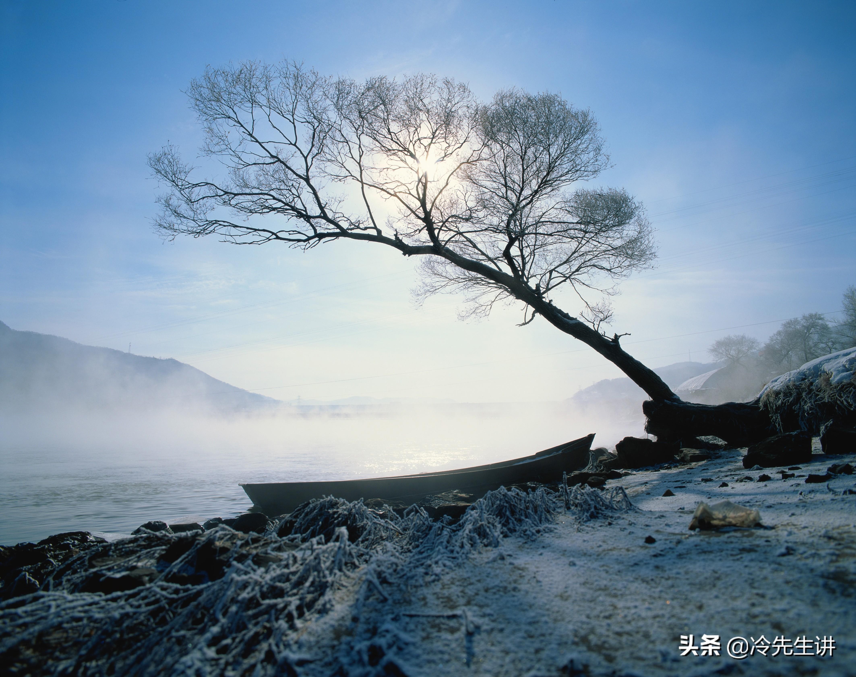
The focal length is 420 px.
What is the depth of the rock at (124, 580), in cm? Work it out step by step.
Opposite edges: (82, 584), (156, 577)
Real size ≈ 35.9 cm
Size in the image = √((156 − 82)² + (584 − 577)²) = 74 px
Distance = focal length × real size / size in the image = 420 × 35.9 / 74 = 203.8 cm
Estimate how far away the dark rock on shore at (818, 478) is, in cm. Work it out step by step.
Opposite edges: (805, 478), (832, 477)
Real size ≈ 22.7 cm
Size in the image = √((832 − 805)² + (478 − 477)²) = 27 px
Distance = focal length × real size / size in the image = 420 × 22.7 / 27 = 353.1 cm
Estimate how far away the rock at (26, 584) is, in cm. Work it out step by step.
Opposite edges: (10, 585), (39, 585)
Real size ≈ 20.7 cm
Size in the image = 39 − 10 = 29 px
Distance = focal length × real size / size in the image = 420 × 20.7 / 29 = 299.8 cm
